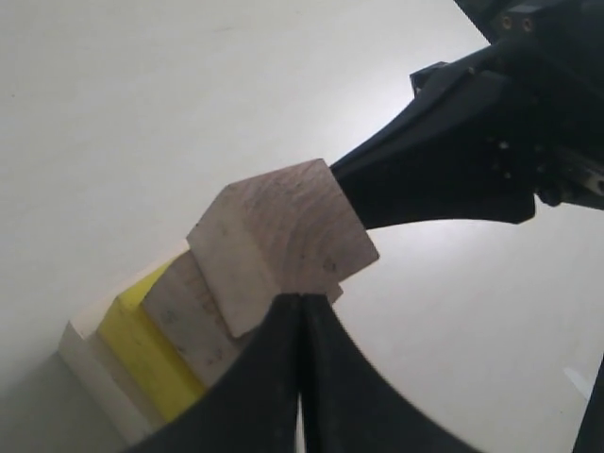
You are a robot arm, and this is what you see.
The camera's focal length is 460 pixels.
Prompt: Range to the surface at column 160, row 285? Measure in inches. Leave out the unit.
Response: 6.5

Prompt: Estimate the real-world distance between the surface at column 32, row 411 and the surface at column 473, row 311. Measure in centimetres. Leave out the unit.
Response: 39.7

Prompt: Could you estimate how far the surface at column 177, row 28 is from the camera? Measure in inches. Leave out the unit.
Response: 18.1

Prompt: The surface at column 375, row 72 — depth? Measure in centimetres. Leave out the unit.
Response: 59.3

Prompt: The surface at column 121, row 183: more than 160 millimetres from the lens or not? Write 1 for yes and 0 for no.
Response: 1

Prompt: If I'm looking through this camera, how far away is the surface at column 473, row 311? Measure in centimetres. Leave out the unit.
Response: 48.5

